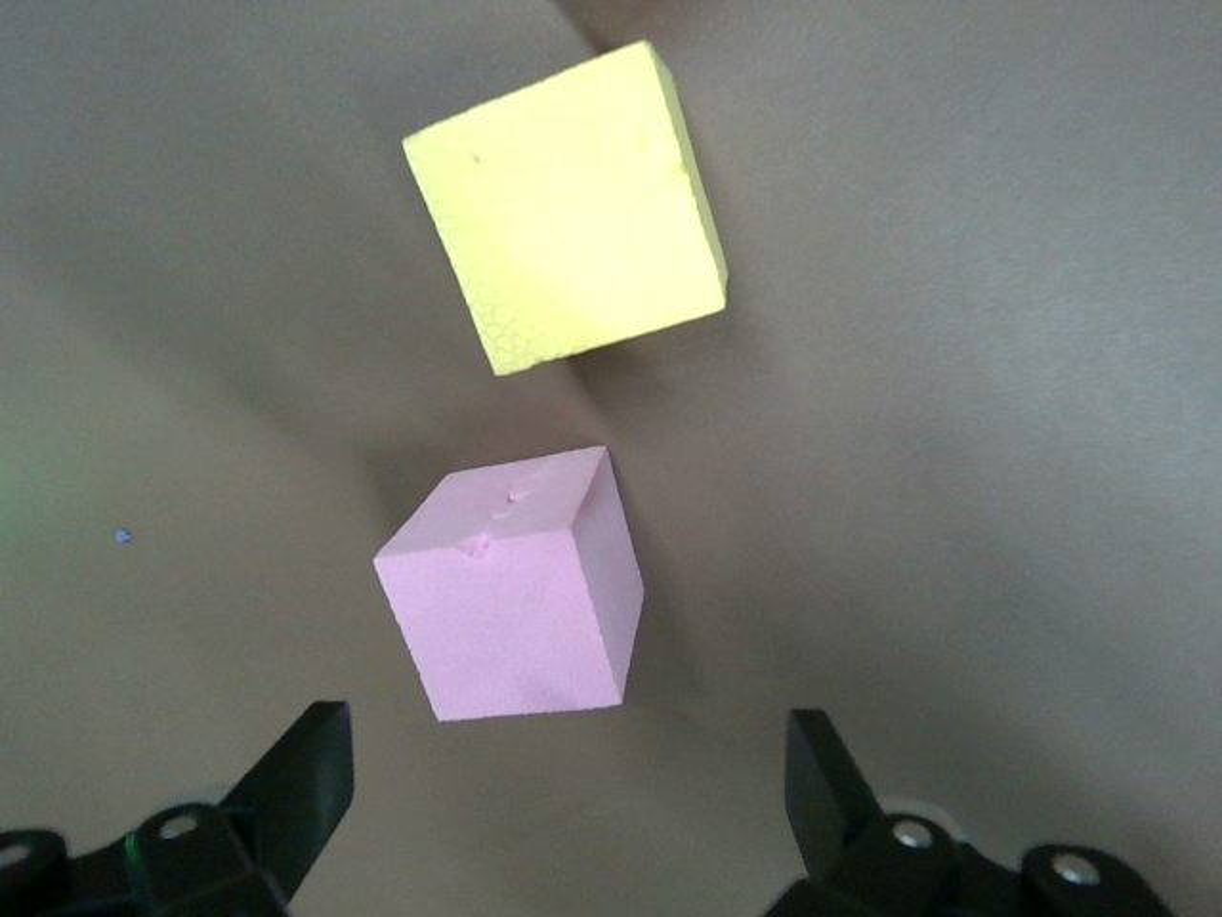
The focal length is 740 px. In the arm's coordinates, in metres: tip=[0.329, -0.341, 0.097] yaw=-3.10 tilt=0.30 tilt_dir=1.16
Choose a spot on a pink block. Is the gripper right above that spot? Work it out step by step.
Pink block: at (510, 577)
Where the gripper would land: (603, 623)
Offset right in the picture ≈ -0.025 m
Offset up in the picture ≈ 0.016 m
Picture right, in the arm's axes = (cos(yaw), sin(yaw)) = (cos(-3.10), sin(-3.10)) = (-0.999, -0.042)
Picture up, in the arm's axes = (-sin(yaw), cos(yaw)) = (0.042, -0.999)
Move = offset right × picture right + offset up × picture up = -0.025 × (-0.999, -0.042) + 0.016 × (0.042, -0.999) = (0.026, -0.015) m
Goal = tip + move = (0.329, -0.341) + (0.026, -0.015) = (0.355, -0.356) m
Distance to move = √(0.026² + (-0.015)²) = 0.030 m
Lined up (within 0.02 m)? 0.030 ≥ 0.02, so no
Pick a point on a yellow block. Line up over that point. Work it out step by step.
Yellow block: at (562, 190)
Where the gripper would land: (603, 623)
Offset right in the picture ≈ -0.005 m
Offset up in the picture ≈ 0.116 m
Picture right, in the arm's axes = (cos(yaw), sin(yaw)) = (cos(-3.10), sin(-3.10)) = (-0.999, -0.042)
Picture up, in the arm's axes = (-sin(yaw), cos(yaw)) = (0.042, -0.999)
Move = offset right × picture right + offset up × picture up = -0.005 × (-0.999, -0.042) + 0.116 × (0.042, -0.999) = (0.010, -0.116) m
Goal = tip + move = (0.329, -0.341) + (0.010, -0.116) = (0.339, -0.457) m
Distance to move = √(0.010² + (-0.116)²) = 0.116 m
Already lined up (within 0.02 m)? 0.116 ≥ 0.02, so no
